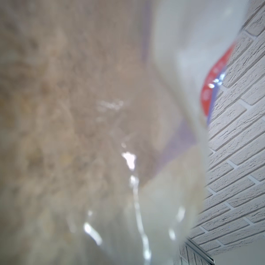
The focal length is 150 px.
(1) Measure how far the point at (x=126, y=246) and the point at (x=235, y=199) are from each other. Measure in millimetres. Number only.
Solution: 785
(2) quick check: the point at (x=257, y=111) or the point at (x=235, y=222) closer to cam?
Solution: point at (x=257, y=111)
(3) Check whether the distance from the camera to the point at (x=126, y=246) is below 73 millimeters. Yes or no?
Solution: no
(4) How far is the point at (x=235, y=199) from where the picture was taken? Measure in millimetres. Number only.
Solution: 732
